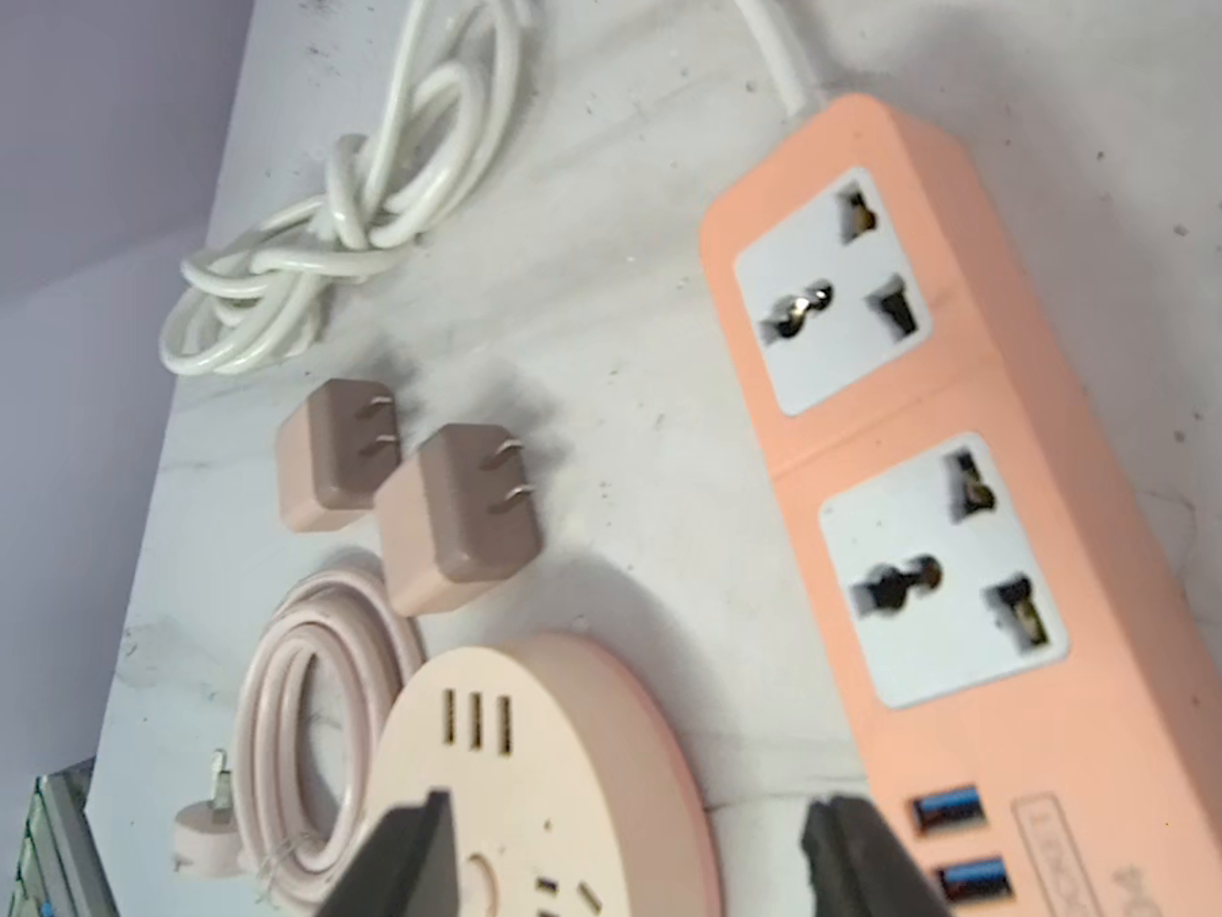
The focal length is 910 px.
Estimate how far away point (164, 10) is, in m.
0.52
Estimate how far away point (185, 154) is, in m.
0.55
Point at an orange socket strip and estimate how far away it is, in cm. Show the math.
Position in the image: (1069, 782)
Endpoints: (857, 741), (1177, 587)
Apparent span = √((1177 - 857)² + (741 - 587)²) = 355 px
Actual span ≈ 5.6 cm
Distance = focal length × actual span / apparent span = 910 × 5.6 / 355 = 14.4 cm
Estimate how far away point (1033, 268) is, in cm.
17.2
